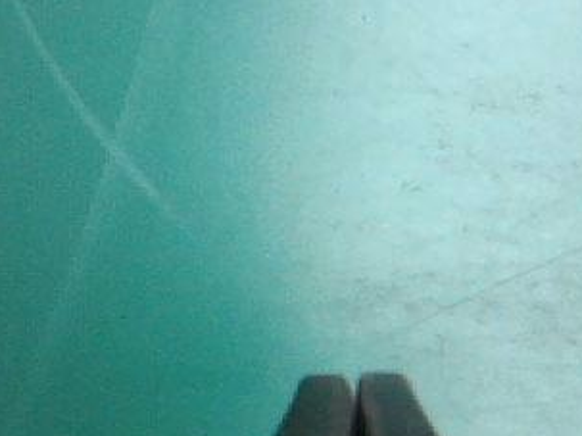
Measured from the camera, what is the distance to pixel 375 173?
8.96 inches

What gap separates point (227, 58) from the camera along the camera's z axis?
0.746ft

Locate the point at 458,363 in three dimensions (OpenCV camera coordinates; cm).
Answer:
(4.0, 3.5, 22.6)

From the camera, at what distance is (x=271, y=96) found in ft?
0.746

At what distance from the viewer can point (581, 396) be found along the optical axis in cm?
22.7

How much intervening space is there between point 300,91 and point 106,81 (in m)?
0.046

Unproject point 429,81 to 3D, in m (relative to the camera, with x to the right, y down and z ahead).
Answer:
(0.034, -0.033, 0.229)

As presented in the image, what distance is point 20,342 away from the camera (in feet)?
0.730

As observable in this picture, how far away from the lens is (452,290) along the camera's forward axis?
227 mm

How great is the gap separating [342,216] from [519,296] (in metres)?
0.047

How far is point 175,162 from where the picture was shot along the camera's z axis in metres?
0.226

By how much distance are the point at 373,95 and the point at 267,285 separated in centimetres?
5.2

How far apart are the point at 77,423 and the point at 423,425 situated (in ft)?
0.453

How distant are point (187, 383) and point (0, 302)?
0.046 meters

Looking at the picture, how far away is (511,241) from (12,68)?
125 mm

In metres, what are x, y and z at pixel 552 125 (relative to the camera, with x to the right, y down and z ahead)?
(0.064, -0.023, 0.230)

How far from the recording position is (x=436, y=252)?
227 millimetres

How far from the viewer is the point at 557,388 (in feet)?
0.746
